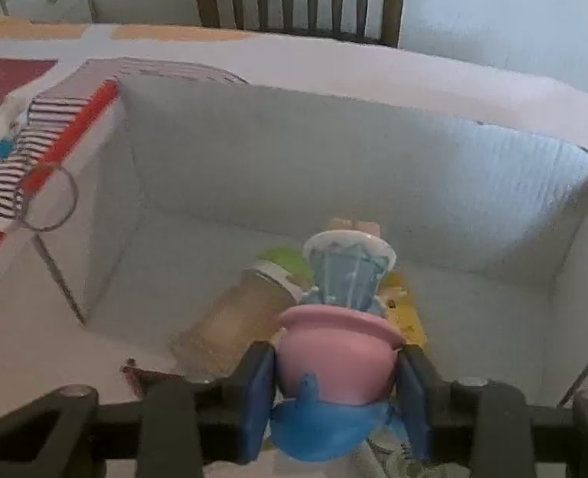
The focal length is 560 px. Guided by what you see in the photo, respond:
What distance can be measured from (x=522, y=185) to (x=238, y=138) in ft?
0.527

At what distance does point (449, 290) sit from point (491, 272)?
29 mm

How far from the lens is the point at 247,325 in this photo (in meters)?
0.284

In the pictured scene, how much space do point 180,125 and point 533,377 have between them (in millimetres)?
250

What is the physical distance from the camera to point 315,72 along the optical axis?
1.625 ft

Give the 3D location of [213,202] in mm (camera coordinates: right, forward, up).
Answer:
(-52, 367, 23)

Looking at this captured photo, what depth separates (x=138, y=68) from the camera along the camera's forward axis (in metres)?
0.511

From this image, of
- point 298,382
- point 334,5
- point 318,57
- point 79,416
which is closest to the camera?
point 79,416

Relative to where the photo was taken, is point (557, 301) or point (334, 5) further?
point (334, 5)

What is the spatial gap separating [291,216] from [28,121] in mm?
274

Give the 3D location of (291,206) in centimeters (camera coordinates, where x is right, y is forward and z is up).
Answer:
(-0.2, 35.0, 2.0)

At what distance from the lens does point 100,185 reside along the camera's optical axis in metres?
0.323

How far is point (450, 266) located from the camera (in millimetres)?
343

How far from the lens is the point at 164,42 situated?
0.548m

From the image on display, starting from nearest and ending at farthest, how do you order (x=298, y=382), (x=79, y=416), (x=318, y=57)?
1. (x=79, y=416)
2. (x=298, y=382)
3. (x=318, y=57)

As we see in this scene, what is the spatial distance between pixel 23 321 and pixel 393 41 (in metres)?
1.057

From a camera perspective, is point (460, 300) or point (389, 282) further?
point (460, 300)

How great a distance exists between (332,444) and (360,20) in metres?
1.166

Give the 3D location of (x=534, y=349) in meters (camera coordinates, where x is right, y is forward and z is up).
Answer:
(0.137, 0.305, -0.065)

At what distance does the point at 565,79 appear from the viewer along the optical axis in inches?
45.94

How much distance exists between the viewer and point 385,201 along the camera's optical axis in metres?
0.324

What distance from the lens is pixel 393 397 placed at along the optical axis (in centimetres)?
13.5
